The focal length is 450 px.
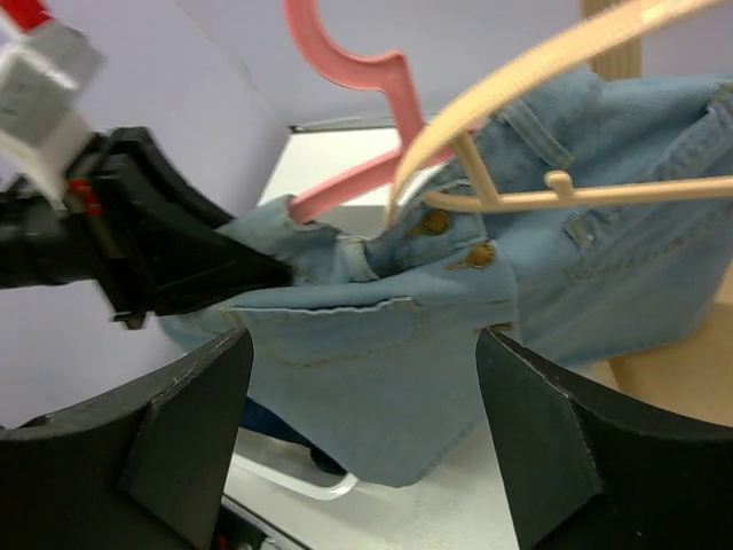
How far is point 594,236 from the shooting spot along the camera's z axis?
0.858 ft

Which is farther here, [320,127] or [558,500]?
[320,127]

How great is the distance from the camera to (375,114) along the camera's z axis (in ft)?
3.009

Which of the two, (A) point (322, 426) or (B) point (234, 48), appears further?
(B) point (234, 48)

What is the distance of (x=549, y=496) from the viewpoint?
0.087 meters

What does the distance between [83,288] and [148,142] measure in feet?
2.016

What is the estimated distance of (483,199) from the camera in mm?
219

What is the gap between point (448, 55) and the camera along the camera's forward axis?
717 millimetres

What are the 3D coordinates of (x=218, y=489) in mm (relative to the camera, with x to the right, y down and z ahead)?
(-38, 56, 117)

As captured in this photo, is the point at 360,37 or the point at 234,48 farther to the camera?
the point at 234,48

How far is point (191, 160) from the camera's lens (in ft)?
2.907

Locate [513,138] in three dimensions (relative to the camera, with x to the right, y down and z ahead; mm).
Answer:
(80, -73, 241)

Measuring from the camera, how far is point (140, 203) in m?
0.229

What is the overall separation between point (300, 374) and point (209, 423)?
0.215 m

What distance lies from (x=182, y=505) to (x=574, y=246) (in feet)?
0.796

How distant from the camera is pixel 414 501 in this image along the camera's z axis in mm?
549

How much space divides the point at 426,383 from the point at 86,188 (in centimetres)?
24.1

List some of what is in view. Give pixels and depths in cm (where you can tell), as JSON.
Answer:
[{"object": "pink hanger", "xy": [355, 68]}, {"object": "skirt", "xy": [389, 367], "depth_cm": 31.2}]
